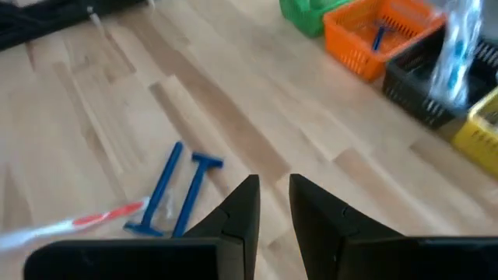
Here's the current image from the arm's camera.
Suppose a robot drags the orange bin @ (408,18) a little to the left. Relative to the image, is that toward the centre or away from the centre?
=> toward the centre
Where, right or left, would the black slotted plastic bin @ (410,67) be in a top-bottom flipped copy of the picture?
=> right
Suppose another picture is butted against this photo's left edge. Is the orange bin @ (408,18) nearer that shared border than the opposite edge?
=> no
Would tapping the black slotted plastic bin @ (410,67) from the left move it closer to the middle of the image?
=> no
